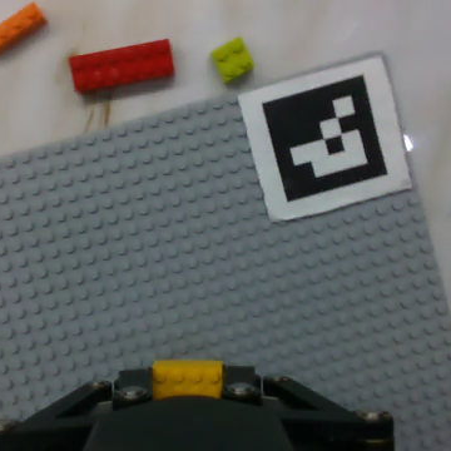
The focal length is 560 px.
Mirror this picture across its horizontal midline: is the red block at 135,63 now left or right of centre?
Answer: left
If this image were projected onto a thin translucent screen, which side of the red block at 135,63 would the yellow Lego brick at 231,55 seem to be on, right or left, to someone standing behind the screen?
Answer: left
Approaching the grey studded baseplate at 88,257 to sweep it over to the yellow Lego brick at 231,55: come at it from the left or right, in camera terms?
Answer: left
Reading the photo row by row from the bottom, which of the yellow Lego brick at 231,55 or the grey studded baseplate at 88,257 would you reach first?
Answer: the grey studded baseplate
